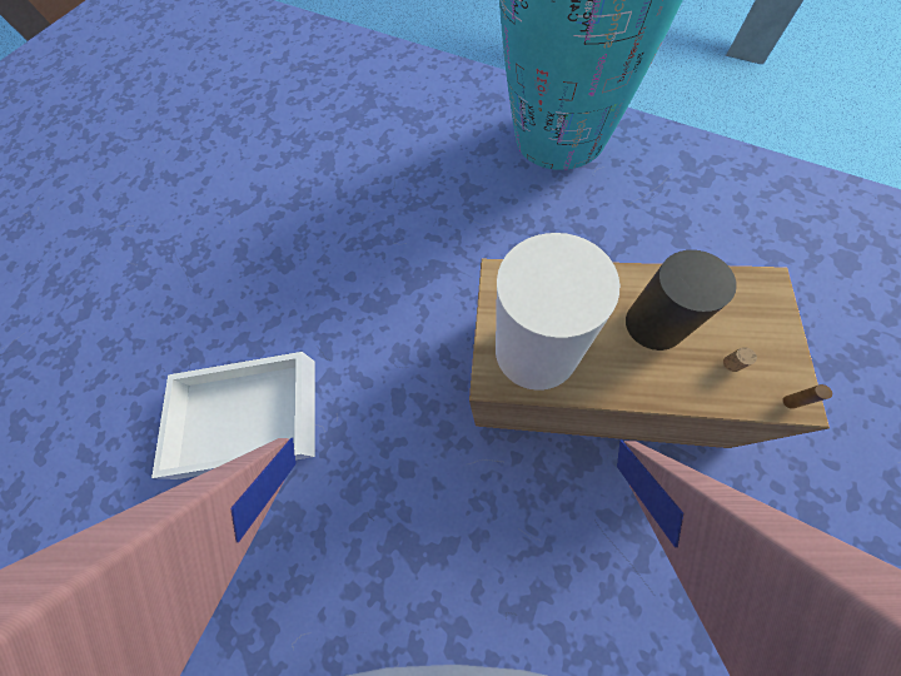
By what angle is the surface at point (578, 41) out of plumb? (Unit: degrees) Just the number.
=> 6
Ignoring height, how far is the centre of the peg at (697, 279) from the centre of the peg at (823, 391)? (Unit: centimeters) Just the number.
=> 4.6
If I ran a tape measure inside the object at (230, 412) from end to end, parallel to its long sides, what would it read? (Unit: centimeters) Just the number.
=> 6.4
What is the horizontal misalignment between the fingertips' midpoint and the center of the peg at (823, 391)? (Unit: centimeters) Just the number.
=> 10.7
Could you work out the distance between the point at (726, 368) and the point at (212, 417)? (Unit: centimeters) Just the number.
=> 22.7
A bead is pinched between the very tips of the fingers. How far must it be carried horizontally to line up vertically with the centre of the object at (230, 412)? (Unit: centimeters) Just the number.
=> 11.6
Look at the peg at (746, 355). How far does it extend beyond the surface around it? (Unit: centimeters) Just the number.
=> 0.8
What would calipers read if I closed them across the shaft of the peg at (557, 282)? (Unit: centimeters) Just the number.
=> 2.9
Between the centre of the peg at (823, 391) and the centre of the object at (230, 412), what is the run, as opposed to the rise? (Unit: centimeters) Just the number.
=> 21.9
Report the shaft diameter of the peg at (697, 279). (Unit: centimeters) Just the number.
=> 2.0
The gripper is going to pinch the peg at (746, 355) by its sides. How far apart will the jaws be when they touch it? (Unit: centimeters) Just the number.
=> 0.6
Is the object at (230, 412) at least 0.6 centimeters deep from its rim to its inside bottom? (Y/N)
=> Y
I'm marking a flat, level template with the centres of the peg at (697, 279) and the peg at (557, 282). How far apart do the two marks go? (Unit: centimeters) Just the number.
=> 4.3
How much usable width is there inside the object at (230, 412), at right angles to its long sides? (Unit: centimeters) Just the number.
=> 4.4
